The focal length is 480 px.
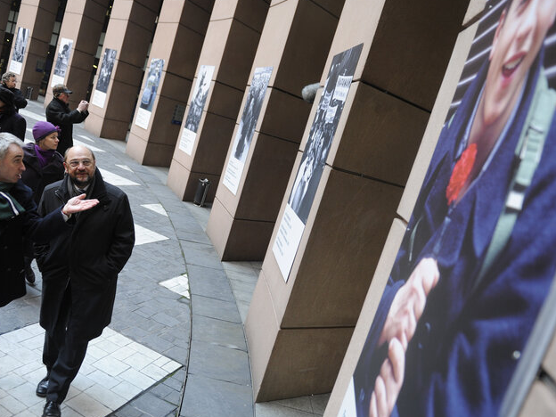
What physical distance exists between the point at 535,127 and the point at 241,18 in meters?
10.9

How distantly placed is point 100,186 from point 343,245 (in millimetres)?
2241

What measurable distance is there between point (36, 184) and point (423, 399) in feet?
14.9

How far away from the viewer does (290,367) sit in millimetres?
4626

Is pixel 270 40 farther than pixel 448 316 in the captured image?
Yes

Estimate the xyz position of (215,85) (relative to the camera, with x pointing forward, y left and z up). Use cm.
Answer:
(1135, 150, 294)

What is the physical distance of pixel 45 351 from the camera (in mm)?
3671

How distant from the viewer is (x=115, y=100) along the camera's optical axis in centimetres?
1843

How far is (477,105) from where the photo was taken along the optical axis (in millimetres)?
1653

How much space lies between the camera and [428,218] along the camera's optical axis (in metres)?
1.81

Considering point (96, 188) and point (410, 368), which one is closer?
point (410, 368)

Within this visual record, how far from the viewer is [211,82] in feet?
37.5

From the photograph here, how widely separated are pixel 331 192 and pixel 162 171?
1177 cm

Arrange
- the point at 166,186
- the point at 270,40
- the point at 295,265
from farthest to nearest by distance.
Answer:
the point at 166,186 → the point at 270,40 → the point at 295,265

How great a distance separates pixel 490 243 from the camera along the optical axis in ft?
4.08

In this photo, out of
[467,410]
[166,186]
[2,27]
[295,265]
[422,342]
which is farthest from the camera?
[2,27]

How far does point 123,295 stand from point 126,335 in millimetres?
962

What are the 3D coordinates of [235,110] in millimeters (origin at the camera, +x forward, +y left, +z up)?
(11999, 1072, 2455)

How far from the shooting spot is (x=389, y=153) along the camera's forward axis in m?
4.41

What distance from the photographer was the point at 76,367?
3.51 metres

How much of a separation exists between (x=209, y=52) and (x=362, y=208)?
8718 millimetres

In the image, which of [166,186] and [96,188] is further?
[166,186]

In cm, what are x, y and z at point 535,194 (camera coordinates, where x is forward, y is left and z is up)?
(111, -58, 3)
